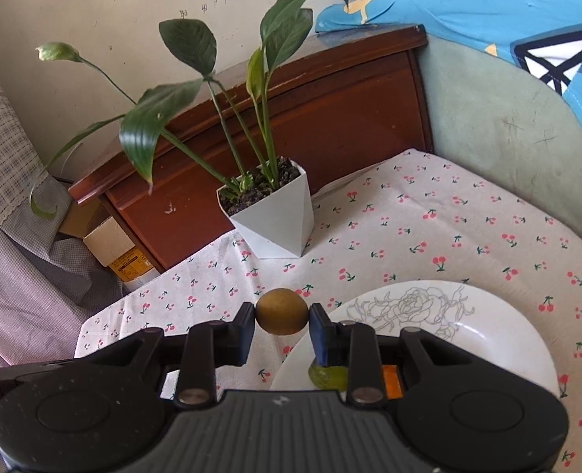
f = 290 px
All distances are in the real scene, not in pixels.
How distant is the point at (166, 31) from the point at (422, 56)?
Roughly 33 cm.
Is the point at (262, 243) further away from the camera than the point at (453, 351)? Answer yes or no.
Yes.
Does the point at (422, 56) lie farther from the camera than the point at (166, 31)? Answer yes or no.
Yes.
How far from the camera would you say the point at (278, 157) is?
Its depth is about 33 cm.
